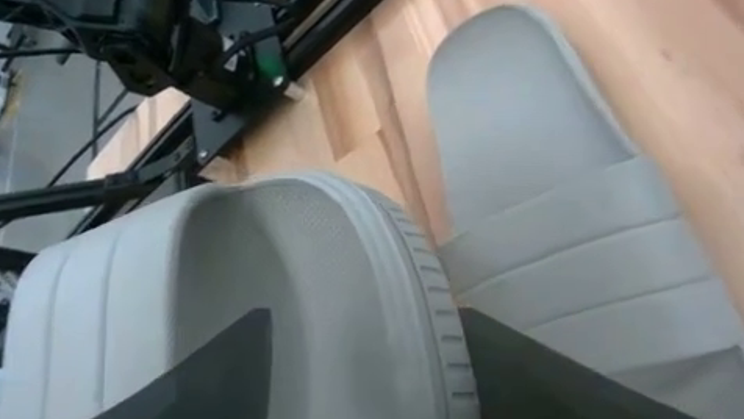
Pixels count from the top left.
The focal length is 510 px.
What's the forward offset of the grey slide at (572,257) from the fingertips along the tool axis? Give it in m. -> 0.083 m
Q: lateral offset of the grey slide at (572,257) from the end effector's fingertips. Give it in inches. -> Right: 3.4 in
